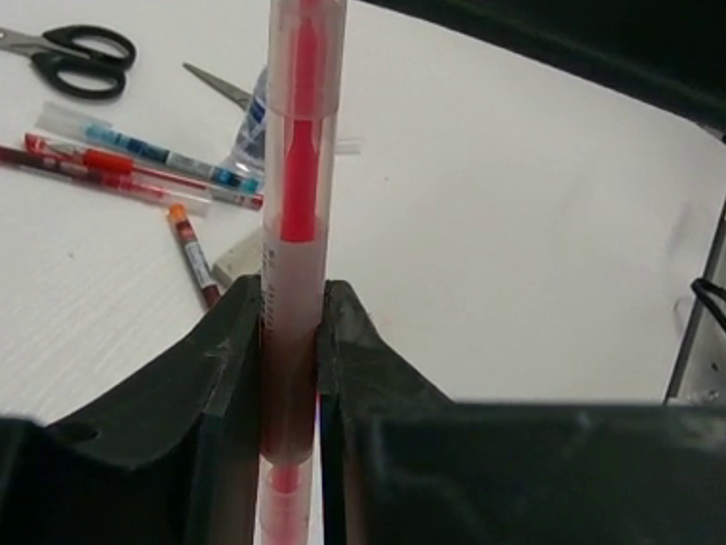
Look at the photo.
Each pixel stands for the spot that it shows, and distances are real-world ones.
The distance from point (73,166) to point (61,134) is 0.030 metres.
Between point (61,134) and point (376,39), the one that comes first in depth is point (61,134).
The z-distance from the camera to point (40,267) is 0.392 metres.
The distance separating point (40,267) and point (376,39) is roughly 0.339 metres.
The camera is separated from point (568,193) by 0.589 metres.
